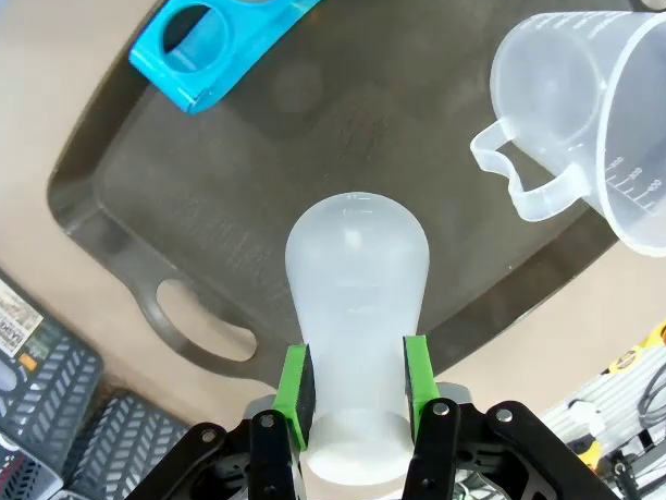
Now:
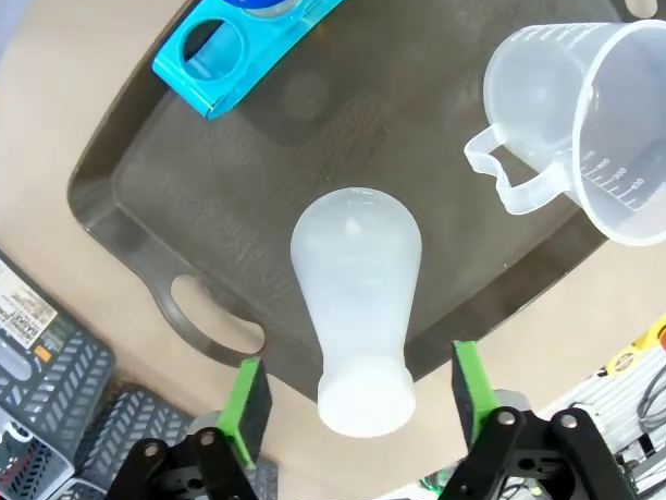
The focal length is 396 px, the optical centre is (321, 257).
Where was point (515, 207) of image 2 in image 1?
[529, 213]
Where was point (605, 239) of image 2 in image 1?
[616, 240]
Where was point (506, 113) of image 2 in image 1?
[515, 107]
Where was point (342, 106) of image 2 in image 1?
[337, 98]
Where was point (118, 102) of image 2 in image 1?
[95, 98]
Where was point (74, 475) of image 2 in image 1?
[63, 487]
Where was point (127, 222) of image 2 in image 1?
[110, 224]
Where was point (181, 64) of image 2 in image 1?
[160, 56]
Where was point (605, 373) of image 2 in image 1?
[607, 371]
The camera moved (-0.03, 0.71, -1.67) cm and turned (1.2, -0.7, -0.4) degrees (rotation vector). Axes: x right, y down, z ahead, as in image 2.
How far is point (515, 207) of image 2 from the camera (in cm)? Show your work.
Match in image 1: (529, 213)
Lens distortion: too large to triangulate
Depth ≈ 14.9 cm
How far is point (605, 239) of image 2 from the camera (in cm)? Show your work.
Match in image 1: (616, 240)
Lens distortion: too large to triangulate
Depth ≈ 22.4 cm
